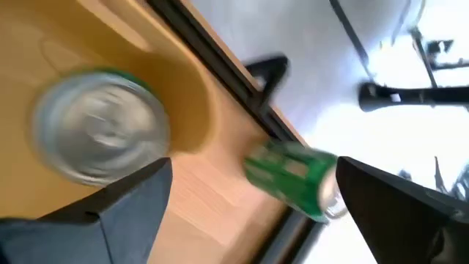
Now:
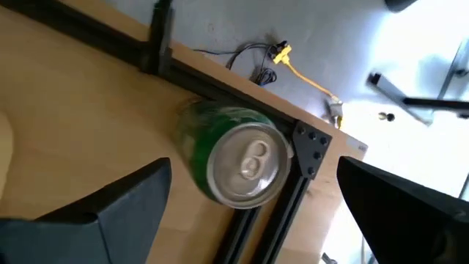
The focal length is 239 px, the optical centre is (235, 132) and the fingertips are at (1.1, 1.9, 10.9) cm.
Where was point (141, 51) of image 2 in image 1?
[253, 98]
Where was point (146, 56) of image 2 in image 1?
[257, 102]
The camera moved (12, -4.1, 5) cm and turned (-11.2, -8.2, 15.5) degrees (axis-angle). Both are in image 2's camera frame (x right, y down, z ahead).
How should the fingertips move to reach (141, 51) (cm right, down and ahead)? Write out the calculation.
Match in image 1: (253, 98)
Lens distortion: small
Without the rotation = (253, 98) rotated by (11.2, 8.2, -15.5) degrees = (272, 39)
Disparity in x = 272 - 141 = 131 px
Pixels from centre = 272 - 235 = 37 px
Depth = (focal length × move right - pixels from centre × move ahead) / disparity = (239 × 12 - 37 × 5) / 131 = (2868 - 185) / 131 = 2683 / 131 = 20.5 cm
Right of the camera = (x - centre x) × depth / focal length = (141 - 235) × 20.5 / 239 = -8.1 cm
Down from the camera = (y - centre y) × depth / focal length = (51 - 132) × 20.5 / 239 = -6.9 cm
Offset = (right, down, depth) - fingertips = (-8.1, -6.9, 20.5) - (1.1, 1.9, 10.9) = (-9.2, -8.8, 9.6) cm
If I closed now, would that point be between the fingertips? no
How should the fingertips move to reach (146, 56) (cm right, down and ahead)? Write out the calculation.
Match in image 1: (257, 102)
Lens distortion: small
Without the rotation = (257, 102) rotated by (11.2, 8.2, -15.5) degrees = (278, 42)
Disparity in x = 278 - 146 = 132 px
Pixels from centre = 278 - 235 = 43 px
Depth = (focal length × move right - pixels from centre × move ahead) / disparity = (239 × 12 - 43 × 5) / 132 = (2868 - 215) / 132 = 2653 / 132 = 20.1 cm
Right of the camera = (x - centre x) × depth / focal length = (146 - 235) × 20.1 / 239 = -7.5 cm
Down from the camera = (y - centre y) × depth / focal length = (56 - 132) × 20.1 / 239 = -6.4 cm
Offset = (right, down, depth) - fingertips = (-7.5, -6.4, 20.1) - (1.1, 1.9, 10.9) = (-8.6, -8.3, 9.2) cm
If I closed now, would that point be between the fingertips? no
